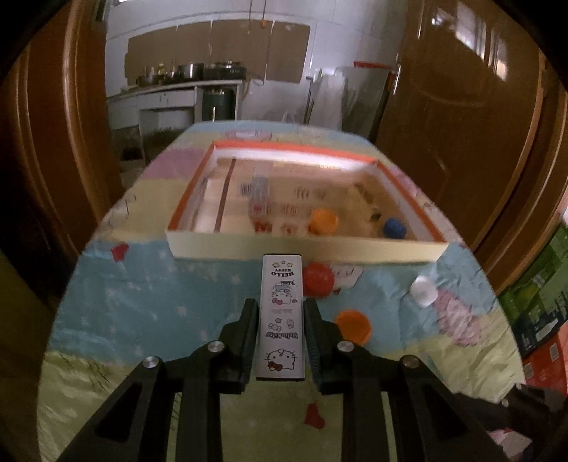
Q: depth from camera for the spot at pixel (163, 248)
I need it in inches.
A: Around 7.4 inches.
Q: Camera distance of the spot at pixel (304, 195), in inches?
A: About 10.8 inches.
Q: What distance separates the spot at pixel (287, 277) from the camera, in inches?
A: Looks like 5.1 inches.
Q: What is the depth value of the spot at pixel (217, 180), in inches?
A: The spot at pixel (217, 180) sits about 11.1 inches away.
Q: Is the spot at pixel (140, 328) in excess of 2.9 inches from the lens? Reply YES or NO.
A: YES
Q: Which one is closer up, the spot at pixel (235, 363) or the spot at pixel (295, 98)?
A: The spot at pixel (235, 363) is closer to the camera.
